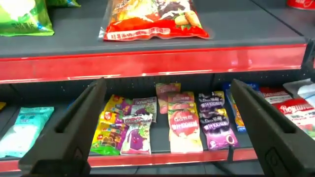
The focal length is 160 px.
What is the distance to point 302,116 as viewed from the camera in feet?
1.99

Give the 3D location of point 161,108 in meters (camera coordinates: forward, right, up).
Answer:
(0.674, 0.015, -0.065)

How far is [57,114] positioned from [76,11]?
0.46 meters

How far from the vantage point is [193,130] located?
0.59m

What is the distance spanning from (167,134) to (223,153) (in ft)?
0.66

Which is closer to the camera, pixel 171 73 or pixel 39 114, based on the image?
pixel 171 73

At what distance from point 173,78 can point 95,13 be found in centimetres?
40.9

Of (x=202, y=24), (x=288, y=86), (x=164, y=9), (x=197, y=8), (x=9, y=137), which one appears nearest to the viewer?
(x=164, y=9)

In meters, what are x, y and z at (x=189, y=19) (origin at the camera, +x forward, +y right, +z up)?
(0.263, 0.052, 0.120)

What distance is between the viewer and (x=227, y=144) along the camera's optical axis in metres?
0.56

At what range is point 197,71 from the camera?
26.9cm

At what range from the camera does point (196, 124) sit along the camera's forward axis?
0.59 metres

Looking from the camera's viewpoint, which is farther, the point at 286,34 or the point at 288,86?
the point at 288,86

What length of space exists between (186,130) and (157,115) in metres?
0.13

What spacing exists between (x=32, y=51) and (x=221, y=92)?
650 millimetres

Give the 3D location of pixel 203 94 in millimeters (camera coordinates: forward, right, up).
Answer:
(708, 200, -8)

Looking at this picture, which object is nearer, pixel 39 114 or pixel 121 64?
pixel 121 64

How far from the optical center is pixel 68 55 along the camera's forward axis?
0.850ft

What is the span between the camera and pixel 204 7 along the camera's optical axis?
37.8cm

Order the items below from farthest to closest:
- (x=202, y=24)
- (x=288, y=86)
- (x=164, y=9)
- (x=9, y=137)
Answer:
(x=288, y=86)
(x=9, y=137)
(x=202, y=24)
(x=164, y=9)

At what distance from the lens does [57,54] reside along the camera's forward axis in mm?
258

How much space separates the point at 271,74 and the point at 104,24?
739mm

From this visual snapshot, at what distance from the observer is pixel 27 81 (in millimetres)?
269
